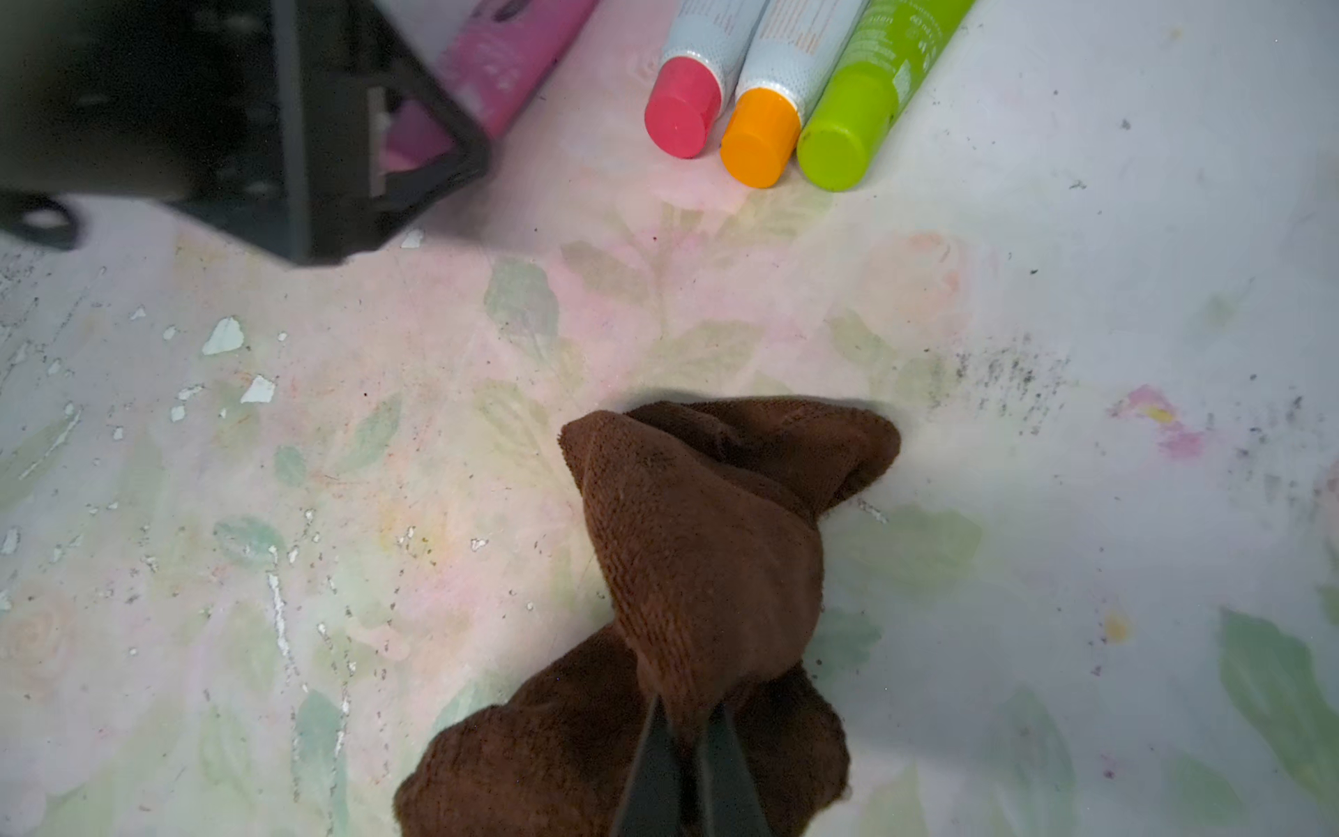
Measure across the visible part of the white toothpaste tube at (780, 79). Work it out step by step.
Physical size ≈ 3.2 cm
Opposite edges: (745, 62), (818, 98)
Apparent size = sqrt((818 - 745)^2 + (98 - 62)^2) = 81 px
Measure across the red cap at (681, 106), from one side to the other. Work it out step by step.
Physical size ≈ 2.7 cm
Opposite edges: (650, 94), (714, 120)
Apparent size = sqrt((714 - 650)^2 + (120 - 94)^2) = 69 px
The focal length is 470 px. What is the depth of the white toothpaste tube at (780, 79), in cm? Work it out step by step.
Distance = focal length * physical size / apparent size = 470 * 3.2 / 81 = 18.6 cm
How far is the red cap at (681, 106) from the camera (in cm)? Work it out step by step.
Distance = focal length * physical size / apparent size = 470 * 2.7 / 69 = 18.4 cm
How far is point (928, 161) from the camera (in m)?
0.195
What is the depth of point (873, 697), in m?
0.157
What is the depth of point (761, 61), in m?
0.185
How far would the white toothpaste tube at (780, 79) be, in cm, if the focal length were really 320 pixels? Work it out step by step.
Distance = focal length * physical size / apparent size = 320 * 3.2 / 81 = 12.6 cm
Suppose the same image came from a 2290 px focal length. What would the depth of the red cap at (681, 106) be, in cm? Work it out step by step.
Distance = focal length * physical size / apparent size = 2290 * 2.7 / 69 = 89.6 cm
